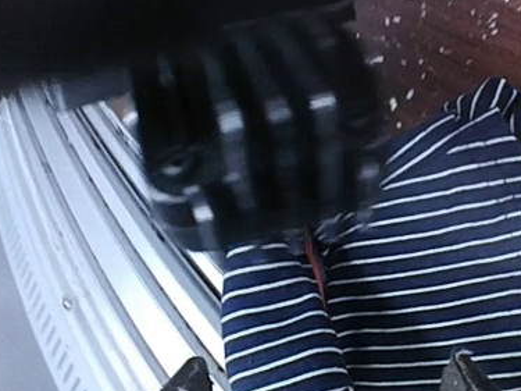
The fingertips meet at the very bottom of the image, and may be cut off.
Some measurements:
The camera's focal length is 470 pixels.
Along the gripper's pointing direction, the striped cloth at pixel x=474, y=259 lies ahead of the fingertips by 2.2 inches.
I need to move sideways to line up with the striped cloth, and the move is 2.0 inches to the right.
